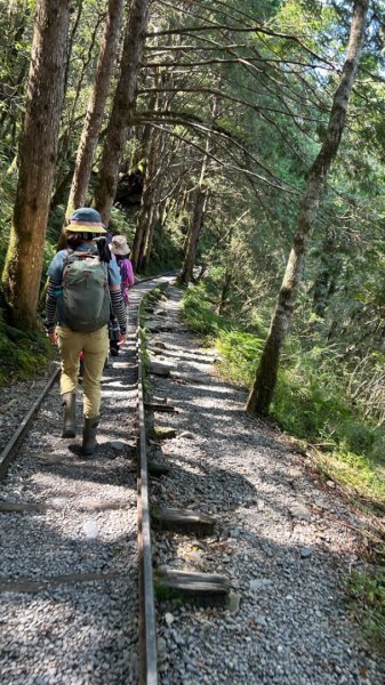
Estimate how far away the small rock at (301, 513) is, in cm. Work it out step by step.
Opposite edges: (288, 508), (310, 516)
Actual span ≈ 24.2 cm
Span in pixels = sqrt((310 - 288)^2 + (516 - 508)^2) = 23 px
Focal length ≈ 480 px
Distance = focal length * actual span / span in pixels = 480 * 24.2 / 23 = 505.0 cm
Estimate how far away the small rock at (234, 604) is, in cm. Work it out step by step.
Opposite edges: (234, 592), (233, 614)
Actual span ≈ 15.7 cm
Span in pixels = sqrt((234 - 233)^2 + (614 - 592)^2) = 22 px
Distance = focal length * actual span / span in pixels = 480 * 15.7 / 22 = 342.5 cm
